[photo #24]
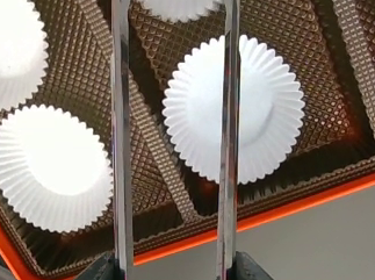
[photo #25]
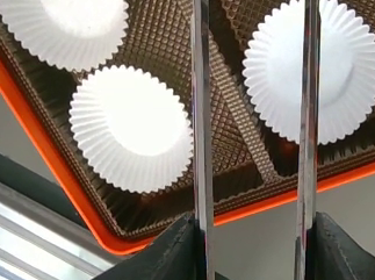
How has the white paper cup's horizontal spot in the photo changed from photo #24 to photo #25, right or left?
right
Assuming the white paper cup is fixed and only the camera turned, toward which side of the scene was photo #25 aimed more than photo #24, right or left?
left
